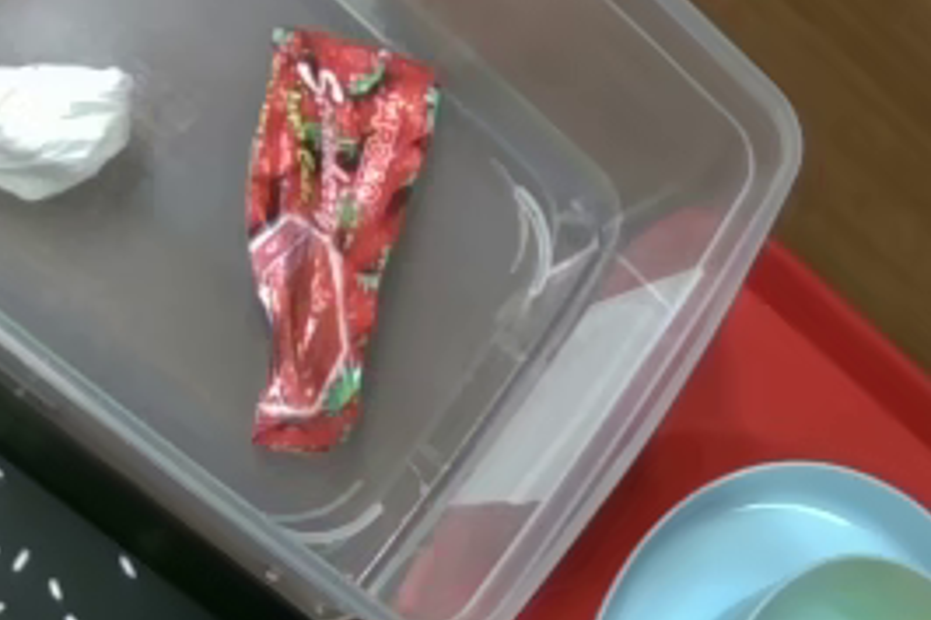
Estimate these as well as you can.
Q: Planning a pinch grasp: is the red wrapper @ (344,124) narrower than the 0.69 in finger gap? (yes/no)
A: No.
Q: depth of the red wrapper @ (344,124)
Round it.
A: Around 14 in.
